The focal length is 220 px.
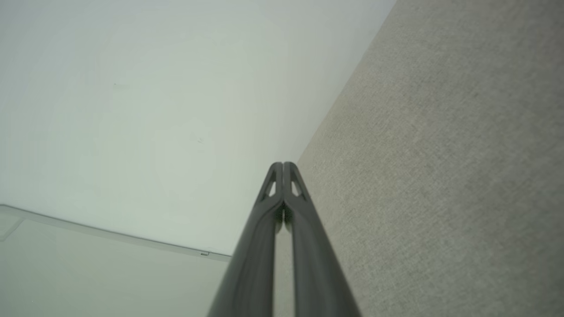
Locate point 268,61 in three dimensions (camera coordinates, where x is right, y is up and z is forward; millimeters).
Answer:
(-30, 227, 514)

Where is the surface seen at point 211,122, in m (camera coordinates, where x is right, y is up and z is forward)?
(-0.192, 0.094, 0.595)

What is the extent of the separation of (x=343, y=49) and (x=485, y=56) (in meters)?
0.42

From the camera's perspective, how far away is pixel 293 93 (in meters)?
0.57

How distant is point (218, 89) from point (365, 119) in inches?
15.60

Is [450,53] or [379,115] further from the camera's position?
[379,115]

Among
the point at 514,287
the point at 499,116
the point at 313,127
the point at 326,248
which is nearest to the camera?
the point at 326,248

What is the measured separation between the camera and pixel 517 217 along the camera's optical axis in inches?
4.27

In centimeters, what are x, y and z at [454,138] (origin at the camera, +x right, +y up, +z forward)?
(12.6, 1.3, 15.4)

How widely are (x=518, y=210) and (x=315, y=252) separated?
12.7 cm

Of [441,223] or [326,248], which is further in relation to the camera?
[441,223]

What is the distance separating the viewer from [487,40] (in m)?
0.15

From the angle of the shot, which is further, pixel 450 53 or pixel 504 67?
pixel 450 53

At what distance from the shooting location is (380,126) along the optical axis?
0.24m

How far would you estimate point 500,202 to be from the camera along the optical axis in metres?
0.12

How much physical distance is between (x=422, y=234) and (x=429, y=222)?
0.01 metres

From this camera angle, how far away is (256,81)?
0.54 m

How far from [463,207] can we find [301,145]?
55.3cm

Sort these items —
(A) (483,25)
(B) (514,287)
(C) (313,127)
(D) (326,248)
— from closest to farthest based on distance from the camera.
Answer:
(D) (326,248)
(B) (514,287)
(A) (483,25)
(C) (313,127)

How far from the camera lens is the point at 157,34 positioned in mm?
454

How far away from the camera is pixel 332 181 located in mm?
293

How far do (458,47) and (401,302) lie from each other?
0.21m

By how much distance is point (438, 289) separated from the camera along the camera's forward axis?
0.436 ft
